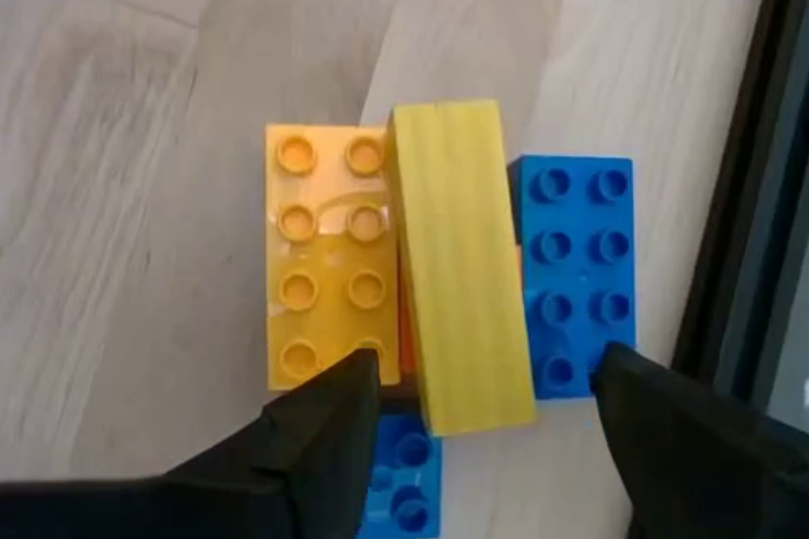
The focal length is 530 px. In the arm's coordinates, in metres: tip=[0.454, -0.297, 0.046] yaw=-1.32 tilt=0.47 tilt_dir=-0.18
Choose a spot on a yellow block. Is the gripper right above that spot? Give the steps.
Yellow block: at (464, 262)
Spot straight below the gripper: (479, 362)
Gap right in the picture ≈ -0.004 m
Gap up in the picture ≈ 0.022 m
Picture right, in the arm's axes = (cos(yaw), sin(yaw)) = (cos(-1.32), sin(-1.32)) = (0.248, -0.969)
Picture up, in the arm's axes = (-sin(yaw), cos(yaw)) = (0.969, 0.248)
Move = gap right × picture right + gap up × picture up = -0.004 × (0.248, -0.969) + 0.022 × (0.969, 0.248) = (0.020, 0.009) m
Target = tip + move = (0.454, -0.297) + (0.020, 0.009) = (0.474, -0.288) m
Distance to move = √(0.020² + 0.009²) = 0.022 m
Lined up (within 0.02 m)? 0.022 ≥ 0.02, so no
